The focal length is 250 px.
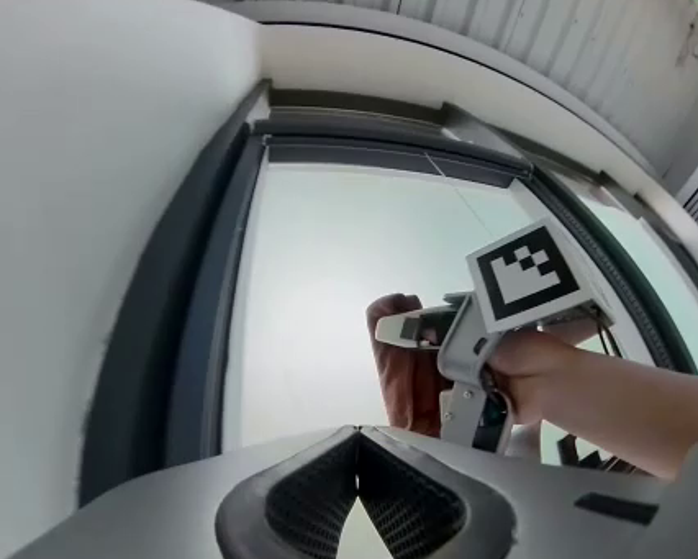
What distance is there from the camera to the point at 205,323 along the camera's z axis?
0.203 metres

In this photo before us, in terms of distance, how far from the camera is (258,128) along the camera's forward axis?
19.96 inches

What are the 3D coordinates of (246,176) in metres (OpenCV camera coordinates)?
(-0.169, -0.173, 0.383)

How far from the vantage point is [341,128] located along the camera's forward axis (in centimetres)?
54.4

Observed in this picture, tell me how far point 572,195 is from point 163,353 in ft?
3.149

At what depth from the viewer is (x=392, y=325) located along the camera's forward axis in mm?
225

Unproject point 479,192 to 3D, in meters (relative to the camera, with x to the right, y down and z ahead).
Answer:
(0.396, -0.273, 0.691)

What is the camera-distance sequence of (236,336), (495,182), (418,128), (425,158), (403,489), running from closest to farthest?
(403,489) < (236,336) < (425,158) < (495,182) < (418,128)

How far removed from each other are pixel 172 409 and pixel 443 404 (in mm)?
205

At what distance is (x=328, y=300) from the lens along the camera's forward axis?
1.156 ft

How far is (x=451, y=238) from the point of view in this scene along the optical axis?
0.502 m

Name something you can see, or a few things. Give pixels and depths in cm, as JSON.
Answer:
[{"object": "cloth", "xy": [398, 363], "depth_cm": 21.9}]

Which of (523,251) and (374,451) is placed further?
(523,251)

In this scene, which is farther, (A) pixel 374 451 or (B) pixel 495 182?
(B) pixel 495 182

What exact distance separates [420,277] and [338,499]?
1.204 feet

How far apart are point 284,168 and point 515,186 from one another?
2.396 feet

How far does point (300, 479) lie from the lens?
0.205 feet

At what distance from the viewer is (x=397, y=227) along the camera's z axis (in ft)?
1.627
